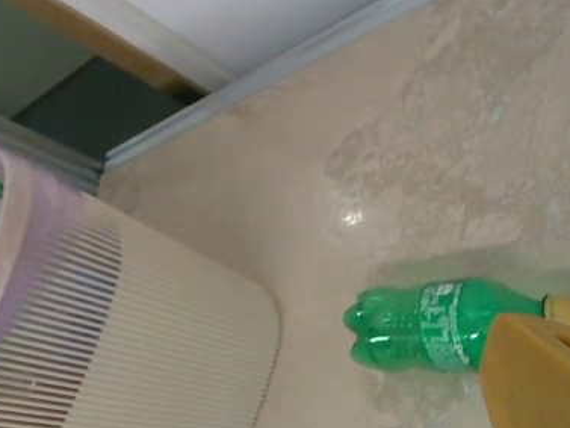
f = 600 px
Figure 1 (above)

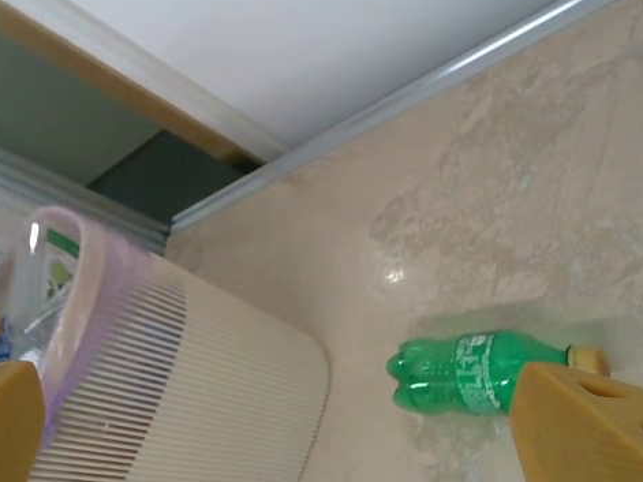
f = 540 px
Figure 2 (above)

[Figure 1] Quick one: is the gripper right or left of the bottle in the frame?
left
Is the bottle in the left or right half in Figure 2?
right
